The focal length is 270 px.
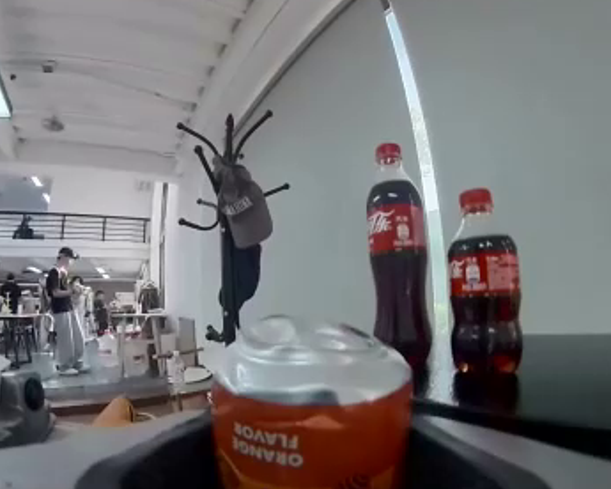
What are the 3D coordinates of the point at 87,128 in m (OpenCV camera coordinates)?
(-2.234, -1.269, 2.284)

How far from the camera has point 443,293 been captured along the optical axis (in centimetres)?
68.8

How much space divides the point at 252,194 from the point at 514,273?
2.074 feet

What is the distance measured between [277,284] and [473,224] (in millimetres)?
1246

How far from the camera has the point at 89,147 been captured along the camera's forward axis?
8.409ft

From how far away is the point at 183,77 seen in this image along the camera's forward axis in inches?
77.75

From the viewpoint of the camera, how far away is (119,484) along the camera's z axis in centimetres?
3.2

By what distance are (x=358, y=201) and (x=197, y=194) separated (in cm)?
188.1

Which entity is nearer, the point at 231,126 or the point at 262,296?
the point at 231,126

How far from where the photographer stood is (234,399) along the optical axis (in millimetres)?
57

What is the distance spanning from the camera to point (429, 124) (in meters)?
0.776

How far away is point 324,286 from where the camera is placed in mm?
1097

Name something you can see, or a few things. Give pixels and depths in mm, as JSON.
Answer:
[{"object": "orange can", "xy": [312, 472], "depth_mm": 48}]

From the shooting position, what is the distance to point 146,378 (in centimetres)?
262.0

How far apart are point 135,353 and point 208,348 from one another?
5.377 feet

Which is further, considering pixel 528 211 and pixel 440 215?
pixel 440 215

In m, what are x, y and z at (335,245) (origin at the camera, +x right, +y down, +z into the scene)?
(0.121, 0.002, 1.074)

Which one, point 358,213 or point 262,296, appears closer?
point 358,213
